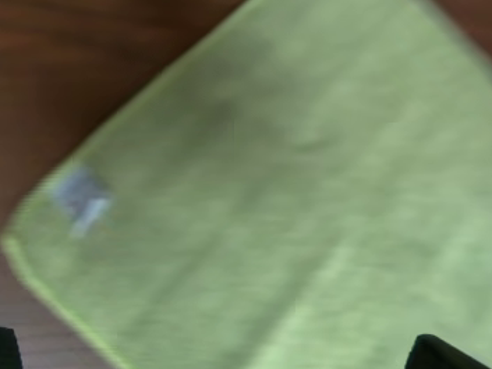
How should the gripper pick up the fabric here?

Pinch it gently near a corner or edge and lift slowly so it doesn't slip.

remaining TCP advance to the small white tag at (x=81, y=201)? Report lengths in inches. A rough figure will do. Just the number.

5

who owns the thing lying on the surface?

Can't tell from the photo.

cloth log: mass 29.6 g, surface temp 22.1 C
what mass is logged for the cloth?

The cloth's logged mass is 29.6 g.

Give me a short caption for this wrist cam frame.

Green cloth on dark wood

